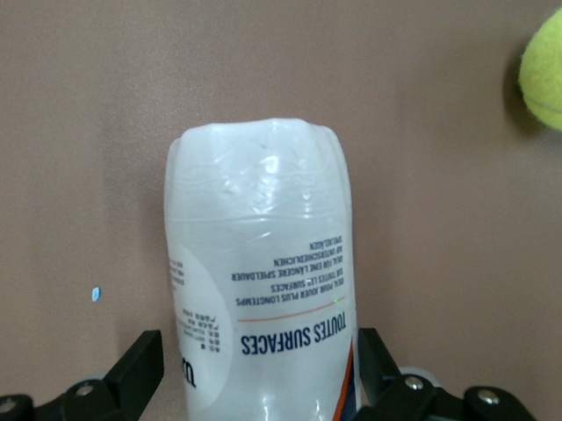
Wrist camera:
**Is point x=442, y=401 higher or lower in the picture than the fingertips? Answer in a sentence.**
Point x=442, y=401 is lower in the picture.

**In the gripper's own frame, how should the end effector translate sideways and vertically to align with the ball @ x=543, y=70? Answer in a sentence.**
To line the gripper up with the ball @ x=543, y=70 in its own frame, it should move 13.6 cm right and 12.7 cm up.

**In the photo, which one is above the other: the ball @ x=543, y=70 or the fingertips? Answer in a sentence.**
In the photo, the ball @ x=543, y=70 is above the fingertips.

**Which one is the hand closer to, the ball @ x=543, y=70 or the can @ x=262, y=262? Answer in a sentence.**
Of the ball @ x=543, y=70 and the can @ x=262, y=262, the one with less distance to the fingertips is the can.

